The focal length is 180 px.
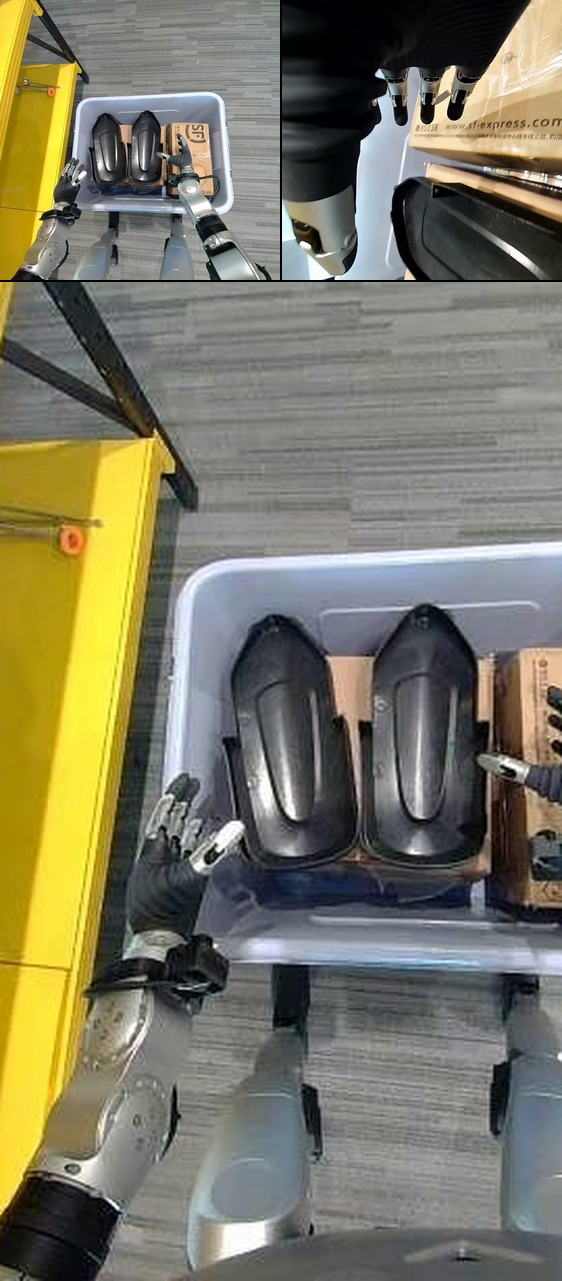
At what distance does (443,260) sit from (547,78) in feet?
0.728

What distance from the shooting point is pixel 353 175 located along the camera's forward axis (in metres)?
0.066

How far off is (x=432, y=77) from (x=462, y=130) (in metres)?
0.073

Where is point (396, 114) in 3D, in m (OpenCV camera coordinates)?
(-0.022, -0.022, 0.163)

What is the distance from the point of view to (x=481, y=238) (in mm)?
193

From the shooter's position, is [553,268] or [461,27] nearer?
[461,27]

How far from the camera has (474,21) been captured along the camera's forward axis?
6.1 centimetres

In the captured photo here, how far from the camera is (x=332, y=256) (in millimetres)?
75

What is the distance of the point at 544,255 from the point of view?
148 mm

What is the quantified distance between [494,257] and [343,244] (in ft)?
0.538

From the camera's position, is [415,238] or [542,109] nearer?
[542,109]

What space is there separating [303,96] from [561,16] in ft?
0.531

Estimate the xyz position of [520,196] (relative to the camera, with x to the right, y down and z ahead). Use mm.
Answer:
(89, 51, 166)

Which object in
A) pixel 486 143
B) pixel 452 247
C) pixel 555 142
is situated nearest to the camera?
pixel 555 142

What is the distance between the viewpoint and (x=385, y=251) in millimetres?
345

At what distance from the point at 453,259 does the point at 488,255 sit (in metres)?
0.050

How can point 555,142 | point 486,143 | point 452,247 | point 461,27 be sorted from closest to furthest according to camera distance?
point 461,27
point 555,142
point 486,143
point 452,247

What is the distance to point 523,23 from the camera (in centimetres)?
14.9

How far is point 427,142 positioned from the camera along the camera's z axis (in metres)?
0.208

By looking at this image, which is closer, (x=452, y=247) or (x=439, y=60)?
(x=439, y=60)

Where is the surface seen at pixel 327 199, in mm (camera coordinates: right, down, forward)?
(-33, 20, 62)

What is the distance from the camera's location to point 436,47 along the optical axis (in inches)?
2.84
